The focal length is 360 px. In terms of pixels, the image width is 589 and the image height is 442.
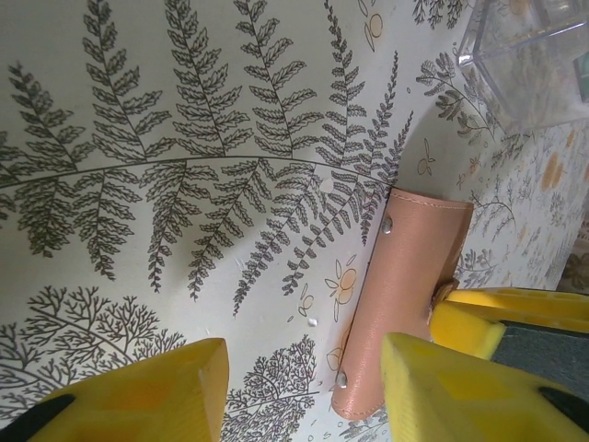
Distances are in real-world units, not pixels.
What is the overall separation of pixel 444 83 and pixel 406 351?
0.137 m

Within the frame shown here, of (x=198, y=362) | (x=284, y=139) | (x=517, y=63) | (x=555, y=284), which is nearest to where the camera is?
(x=198, y=362)

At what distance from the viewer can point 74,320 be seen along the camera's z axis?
0.275ft

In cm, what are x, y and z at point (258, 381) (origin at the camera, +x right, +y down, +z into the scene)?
(-1.5, 6.1, 13.7)

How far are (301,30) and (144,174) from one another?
0.201ft

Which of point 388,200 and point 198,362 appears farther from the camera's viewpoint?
point 388,200

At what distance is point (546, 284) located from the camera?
1.741 feet

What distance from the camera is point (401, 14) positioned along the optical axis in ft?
0.432

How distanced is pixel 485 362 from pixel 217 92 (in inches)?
3.44

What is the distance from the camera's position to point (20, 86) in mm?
65

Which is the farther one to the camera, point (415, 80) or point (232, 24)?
point (415, 80)

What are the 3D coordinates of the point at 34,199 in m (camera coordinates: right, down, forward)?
(-0.053, -0.004, 0.072)

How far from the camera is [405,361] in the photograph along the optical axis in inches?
2.91

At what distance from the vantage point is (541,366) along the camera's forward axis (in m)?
0.122

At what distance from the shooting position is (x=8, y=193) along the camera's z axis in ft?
0.225

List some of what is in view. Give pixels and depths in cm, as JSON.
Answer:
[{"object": "card holder", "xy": [411, 277], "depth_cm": 15.9}]

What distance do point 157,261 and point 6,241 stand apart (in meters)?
0.032

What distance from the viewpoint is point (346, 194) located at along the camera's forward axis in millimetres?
141
